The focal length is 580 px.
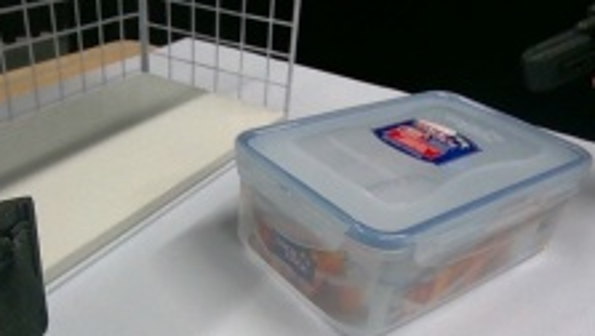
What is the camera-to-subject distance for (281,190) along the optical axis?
11.48 inches

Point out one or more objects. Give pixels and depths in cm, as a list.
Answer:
- box (412, 204): 27.8 cm

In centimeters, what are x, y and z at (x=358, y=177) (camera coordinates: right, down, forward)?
(3.0, 0.5, 29.4)

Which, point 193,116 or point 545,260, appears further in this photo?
point 193,116

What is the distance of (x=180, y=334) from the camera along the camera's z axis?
27.4 cm

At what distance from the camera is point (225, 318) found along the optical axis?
28.8 cm

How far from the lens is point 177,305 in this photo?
292 millimetres

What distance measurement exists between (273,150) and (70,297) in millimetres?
129

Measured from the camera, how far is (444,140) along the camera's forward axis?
0.344m

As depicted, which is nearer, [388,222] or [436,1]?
[388,222]

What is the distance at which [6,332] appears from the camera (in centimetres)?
7.4

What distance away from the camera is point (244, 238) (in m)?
0.342

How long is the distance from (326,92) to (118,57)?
0.228 meters

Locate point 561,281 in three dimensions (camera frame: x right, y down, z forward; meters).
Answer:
(0.158, 0.068, 0.350)

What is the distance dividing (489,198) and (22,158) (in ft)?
0.967

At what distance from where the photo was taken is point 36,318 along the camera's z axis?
8.4 cm

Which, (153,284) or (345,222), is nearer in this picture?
(345,222)

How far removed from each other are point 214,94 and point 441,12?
0.301m
